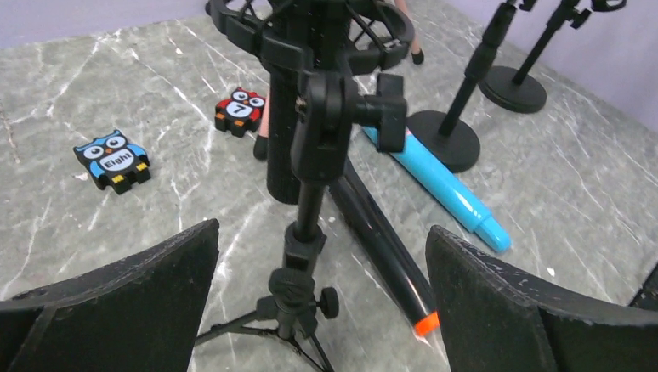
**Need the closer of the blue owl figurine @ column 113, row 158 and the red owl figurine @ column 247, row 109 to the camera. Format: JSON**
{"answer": "blue owl figurine"}

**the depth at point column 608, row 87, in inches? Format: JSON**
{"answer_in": 26}

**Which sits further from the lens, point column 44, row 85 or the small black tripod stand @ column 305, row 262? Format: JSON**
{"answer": "point column 44, row 85"}

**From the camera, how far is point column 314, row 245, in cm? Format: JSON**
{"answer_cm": 18}

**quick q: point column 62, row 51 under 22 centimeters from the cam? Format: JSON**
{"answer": false}

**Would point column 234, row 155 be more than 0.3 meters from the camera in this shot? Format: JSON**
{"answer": true}

